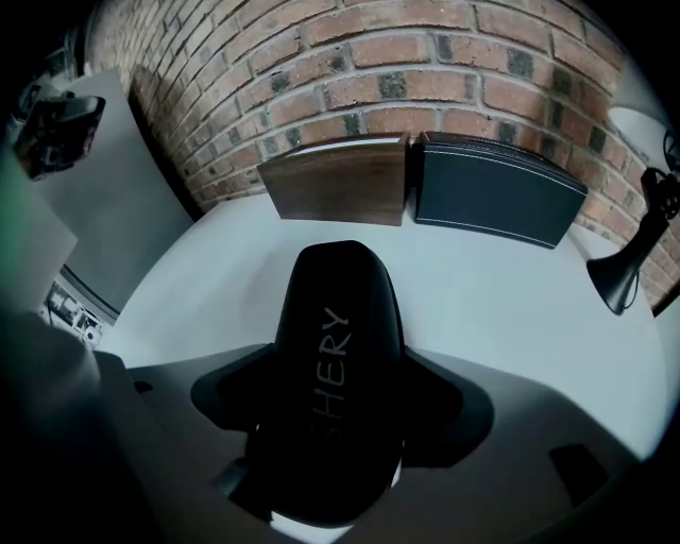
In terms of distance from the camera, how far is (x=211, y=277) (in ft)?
0.703

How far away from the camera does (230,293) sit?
0.184 m

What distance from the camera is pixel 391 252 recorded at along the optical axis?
0.567 ft

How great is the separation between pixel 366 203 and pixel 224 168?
47.8 cm

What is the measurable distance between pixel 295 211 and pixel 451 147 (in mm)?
222

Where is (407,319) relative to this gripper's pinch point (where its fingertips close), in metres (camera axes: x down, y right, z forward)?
(-0.011, 0.063, 0.018)

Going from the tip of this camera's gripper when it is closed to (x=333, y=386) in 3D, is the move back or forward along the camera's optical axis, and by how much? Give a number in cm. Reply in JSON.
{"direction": "back", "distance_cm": 2.2}

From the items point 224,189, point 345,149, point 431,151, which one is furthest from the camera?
point 224,189

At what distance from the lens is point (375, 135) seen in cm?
21.8

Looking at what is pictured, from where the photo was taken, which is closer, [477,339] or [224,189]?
[477,339]

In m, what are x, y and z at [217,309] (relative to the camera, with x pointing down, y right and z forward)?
(0.051, -0.156, 0.172)

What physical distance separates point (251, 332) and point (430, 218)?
0.241 meters

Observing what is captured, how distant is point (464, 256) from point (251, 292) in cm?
24.8

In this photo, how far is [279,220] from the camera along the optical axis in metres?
0.272

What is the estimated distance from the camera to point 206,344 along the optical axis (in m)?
0.142

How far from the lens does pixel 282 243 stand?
0.225m

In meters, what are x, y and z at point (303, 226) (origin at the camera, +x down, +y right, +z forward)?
(-0.066, -0.057, 0.240)

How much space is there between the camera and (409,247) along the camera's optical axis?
0.172 metres

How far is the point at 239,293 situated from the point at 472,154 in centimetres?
29.8

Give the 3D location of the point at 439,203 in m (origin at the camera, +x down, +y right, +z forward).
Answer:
(-0.075, 0.113, 0.157)

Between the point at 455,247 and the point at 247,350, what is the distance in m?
0.220

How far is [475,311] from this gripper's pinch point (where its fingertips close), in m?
0.125

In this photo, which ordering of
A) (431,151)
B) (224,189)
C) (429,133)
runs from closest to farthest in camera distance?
(431,151) → (429,133) → (224,189)

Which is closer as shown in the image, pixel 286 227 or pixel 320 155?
pixel 320 155

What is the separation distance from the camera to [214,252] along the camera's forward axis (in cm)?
26.2

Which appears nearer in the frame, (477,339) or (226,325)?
(477,339)

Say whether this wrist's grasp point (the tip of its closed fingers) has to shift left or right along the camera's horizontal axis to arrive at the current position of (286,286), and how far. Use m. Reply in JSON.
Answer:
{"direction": "left", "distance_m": 0.053}
